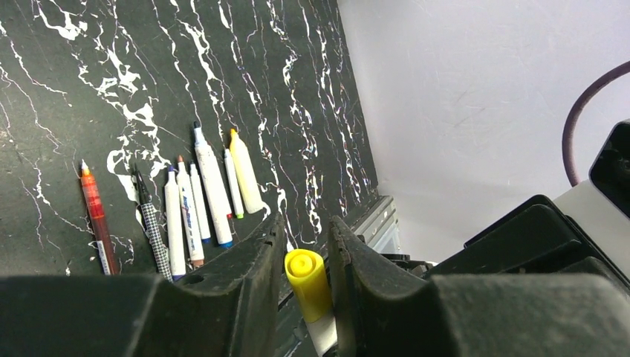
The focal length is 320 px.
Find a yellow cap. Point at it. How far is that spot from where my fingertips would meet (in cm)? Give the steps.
Where the fingertips would meet: at (304, 219), depth: about 14.9 cm
Yellow cap: at (304, 268), depth: about 10.4 cm
Forward = object depth - fingertip depth = 10.4 - 14.9 = -4.5 cm
Right of the fingertips: about 0.1 cm
Down from the fingertips: about 1.0 cm
Total distance = sqrt(forward^2 + right^2 + down^2) = sqrt((-4.5)^2 + 0.1^2 + 1.0^2) = 4.6 cm
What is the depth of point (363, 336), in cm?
6.0
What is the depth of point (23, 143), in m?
0.225
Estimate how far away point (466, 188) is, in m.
0.678
